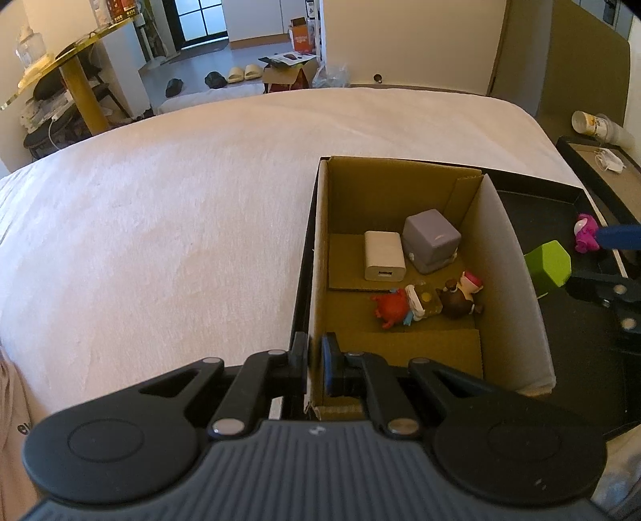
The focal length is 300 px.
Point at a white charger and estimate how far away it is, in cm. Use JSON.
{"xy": [383, 248], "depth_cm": 27.9}
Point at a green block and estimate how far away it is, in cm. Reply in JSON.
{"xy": [548, 263], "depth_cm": 23.5}
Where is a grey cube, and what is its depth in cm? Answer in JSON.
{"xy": [430, 241], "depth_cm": 25.4}
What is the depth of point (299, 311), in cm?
26.8
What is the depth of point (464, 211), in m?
0.28
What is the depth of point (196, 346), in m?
0.27
